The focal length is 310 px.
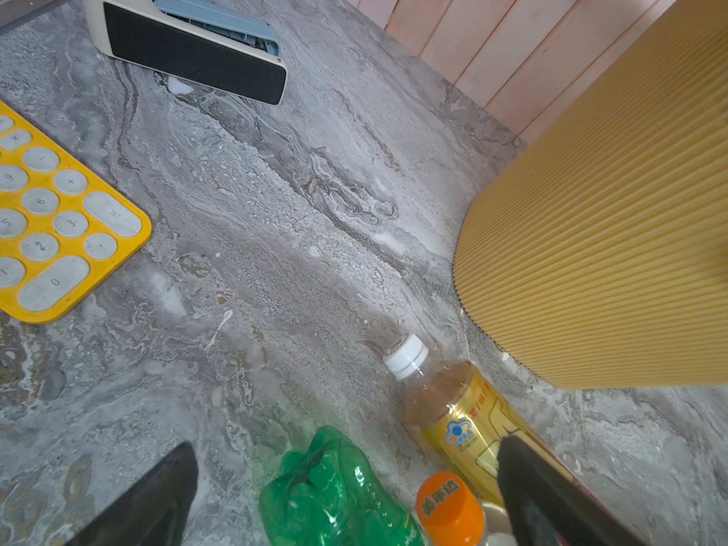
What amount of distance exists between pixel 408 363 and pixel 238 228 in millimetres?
160

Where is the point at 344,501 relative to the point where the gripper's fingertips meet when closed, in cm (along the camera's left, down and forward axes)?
(0.4, 5.5, 6.0)

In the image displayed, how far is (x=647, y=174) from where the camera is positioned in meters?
0.182

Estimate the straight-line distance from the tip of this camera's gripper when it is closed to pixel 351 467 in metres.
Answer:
0.086

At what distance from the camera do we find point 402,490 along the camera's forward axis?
0.716 ft

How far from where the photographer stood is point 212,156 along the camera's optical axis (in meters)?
0.250

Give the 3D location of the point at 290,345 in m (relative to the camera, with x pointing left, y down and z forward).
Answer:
(0.054, 0.050, 0.220)

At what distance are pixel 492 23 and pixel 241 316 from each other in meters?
0.509

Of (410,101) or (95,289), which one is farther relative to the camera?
(410,101)

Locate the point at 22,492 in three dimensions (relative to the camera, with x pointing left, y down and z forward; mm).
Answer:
(165, 98, 134)

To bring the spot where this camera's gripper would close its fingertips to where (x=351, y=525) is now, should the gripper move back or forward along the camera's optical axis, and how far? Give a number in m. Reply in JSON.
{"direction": "forward", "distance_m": 0.060}

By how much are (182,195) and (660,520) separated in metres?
0.546

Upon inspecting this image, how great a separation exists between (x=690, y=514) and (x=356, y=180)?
508mm

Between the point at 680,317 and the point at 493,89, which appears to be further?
the point at 493,89

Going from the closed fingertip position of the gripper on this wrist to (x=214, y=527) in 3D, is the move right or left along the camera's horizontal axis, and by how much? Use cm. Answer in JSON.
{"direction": "left", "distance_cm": 7.7}

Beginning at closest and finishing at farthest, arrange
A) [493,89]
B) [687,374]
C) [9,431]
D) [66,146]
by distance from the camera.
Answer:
[9,431]
[66,146]
[687,374]
[493,89]

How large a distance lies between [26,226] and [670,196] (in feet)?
1.170

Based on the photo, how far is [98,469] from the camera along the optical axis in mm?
149

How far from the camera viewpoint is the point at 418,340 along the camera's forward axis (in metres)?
0.219

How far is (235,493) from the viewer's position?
0.564ft

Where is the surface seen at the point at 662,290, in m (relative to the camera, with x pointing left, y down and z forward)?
(-0.180, 0.010, 0.195)

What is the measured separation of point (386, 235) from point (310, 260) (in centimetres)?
8.6

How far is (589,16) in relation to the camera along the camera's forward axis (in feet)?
1.411

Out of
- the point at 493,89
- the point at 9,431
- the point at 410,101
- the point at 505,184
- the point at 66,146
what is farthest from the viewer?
the point at 493,89

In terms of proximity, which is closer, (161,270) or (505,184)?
(161,270)

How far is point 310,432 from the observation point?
0.668 feet

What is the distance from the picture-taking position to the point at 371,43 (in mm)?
427
